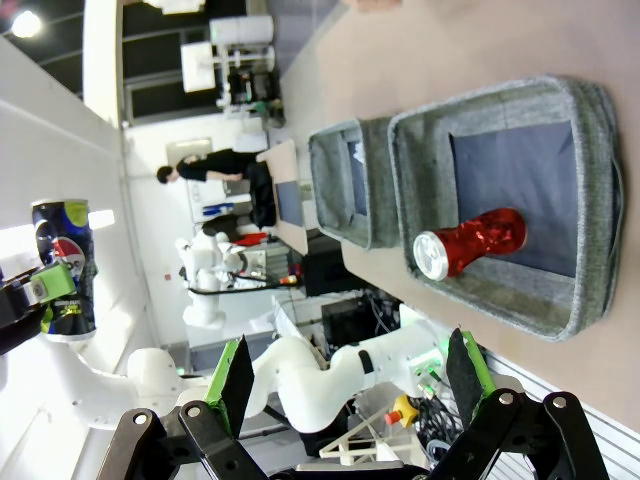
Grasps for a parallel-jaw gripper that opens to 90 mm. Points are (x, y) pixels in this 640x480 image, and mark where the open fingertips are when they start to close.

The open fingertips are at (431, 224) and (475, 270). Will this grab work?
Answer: Yes

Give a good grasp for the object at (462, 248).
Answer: [[445, 217], [460, 283]]

